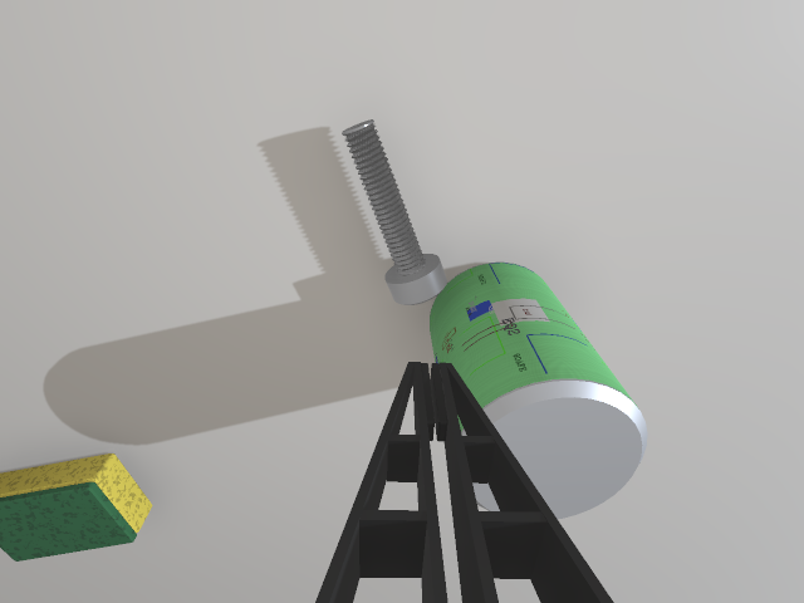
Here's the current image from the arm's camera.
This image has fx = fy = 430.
(1) Along the gripper's forward direction, how far do the fingertips have left to the can (millimeters)?
Solution: 34 millimetres in the pointing direction.
(2) Which vertical way does the arm shift, in its camera's picture, to aim straight at the can?
Solution: Shift down.
(3) would 60 millimetres of forward travel leave the gripper short of the bolt
Solution: Yes
(4) Relative to the hand, does the sponge fall on the left or right?
Solution: Left, I think.
(5) In this picture, the can is left of the gripper or right?
Solution: From what I can see, right.
(6) What is the full left/right, up/down, forward/back move of the jaws toward point (x=234, y=177) (millimeters)?
Solution: Head 88 millimetres left, 18 millimetres up and 137 millimetres forward.
(7) Should the TCP slide left or right to align with point (x=450, y=214)?
Solution: Easy: right.
